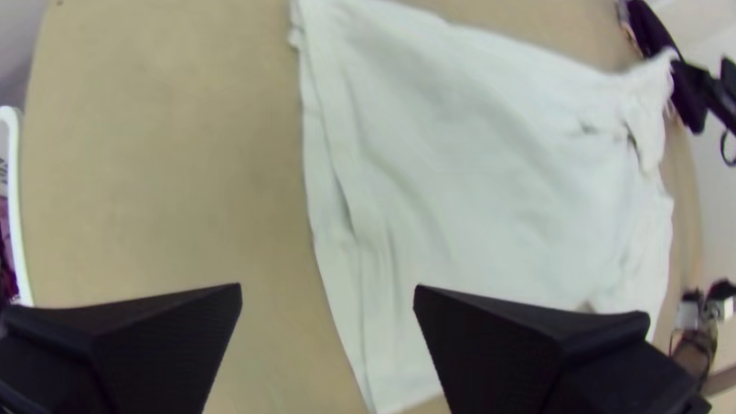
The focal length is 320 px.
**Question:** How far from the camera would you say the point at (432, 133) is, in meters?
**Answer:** Its depth is about 0.242 m.

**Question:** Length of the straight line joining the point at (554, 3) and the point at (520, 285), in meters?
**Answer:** Estimated: 0.407 m.

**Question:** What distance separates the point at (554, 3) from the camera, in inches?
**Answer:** Close to 13.2 in.

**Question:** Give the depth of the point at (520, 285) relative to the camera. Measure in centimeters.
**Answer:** Approximately 25.0 cm.

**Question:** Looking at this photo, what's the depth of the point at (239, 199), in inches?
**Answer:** Looks like 7.9 in.

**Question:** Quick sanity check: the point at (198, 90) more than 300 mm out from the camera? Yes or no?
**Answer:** No

